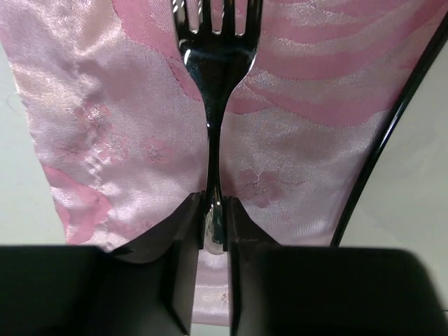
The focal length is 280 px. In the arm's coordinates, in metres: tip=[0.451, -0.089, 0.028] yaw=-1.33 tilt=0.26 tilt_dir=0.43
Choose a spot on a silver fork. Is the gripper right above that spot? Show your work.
Silver fork: at (218, 59)
Spot straight below the gripper: (212, 201)
Error right in the picture ≈ 0.005 m
Error up in the picture ≈ 0.076 m
Picture right, in the arm's axes = (cos(yaw), sin(yaw)) = (cos(-1.33), sin(-1.33)) = (0.238, -0.971)
Picture up, in the arm's axes = (-sin(yaw), cos(yaw)) = (0.971, 0.238)
Move = error right × picture right + error up × picture up = 0.005 × (0.238, -0.971) + 0.076 × (0.971, 0.238) = (0.075, 0.013) m
Target = tip + move = (0.451, -0.089) + (0.075, 0.013) = (0.526, -0.076) m
Length of the move = √(0.075² + 0.013²) = 0.076 m
Lined up (within 0.02 m)? 0.076 ≥ 0.02, so no
